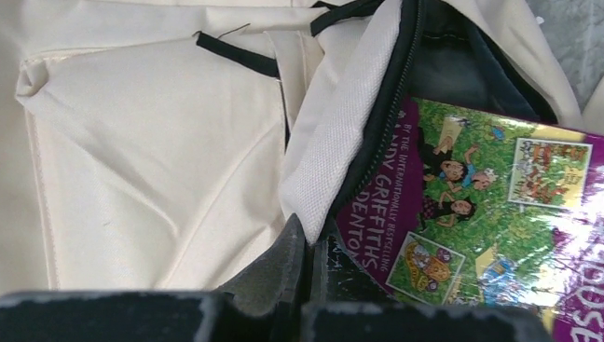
Which would the camera see as farther away: the point at (533,211) or the point at (142,203)? Use a full sentence.
Answer:
Of the point at (533,211) and the point at (142,203), the more distant from the viewpoint is the point at (142,203).
Along the viewing direction, how far away is the point at (27,214)? Use a full sentence.
Answer:
Looking through the camera, the point at (27,214) is about 30.4 centimeters away.
How much more remote from the camera is the point at (170,154) than the point at (496,31)? Use a full sentence.
Answer:
Measured from the camera, the point at (170,154) sits behind the point at (496,31) by 5.5 centimeters.
From where this photo was taken, how far away is the point at (9,73)? Use a full sentence.
Answer:
The point at (9,73) lies at roughly 29.5 centimeters from the camera.
Tell me the distance between the point at (9,73) and the point at (27,214). Use a full sentence.
Answer:
The Euclidean distance from the point at (9,73) to the point at (27,214) measures 10.0 centimeters.
distance the point at (170,154) and the point at (486,176)
Use a full sentence.
Answer:
The vector from the point at (170,154) to the point at (486,176) has a length of 20.4 centimeters.
So how far away from us is the point at (486,176) in this picture? Use a full sentence.
Answer:
The depth of the point at (486,176) is 23.0 centimeters.
